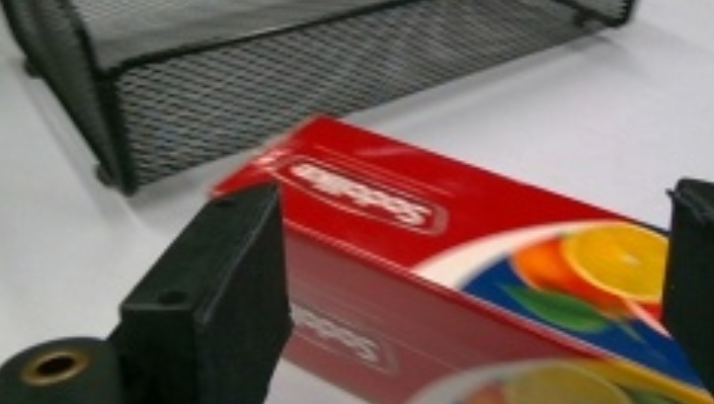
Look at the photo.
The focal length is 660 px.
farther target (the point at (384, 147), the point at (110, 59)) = point at (110, 59)
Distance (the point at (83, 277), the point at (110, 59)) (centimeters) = 16.4
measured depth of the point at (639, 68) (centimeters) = 35.7
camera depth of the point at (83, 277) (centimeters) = 23.2
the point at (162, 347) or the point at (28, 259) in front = point at (162, 347)
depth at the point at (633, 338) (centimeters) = 14.1
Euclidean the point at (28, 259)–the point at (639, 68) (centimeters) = 31.1
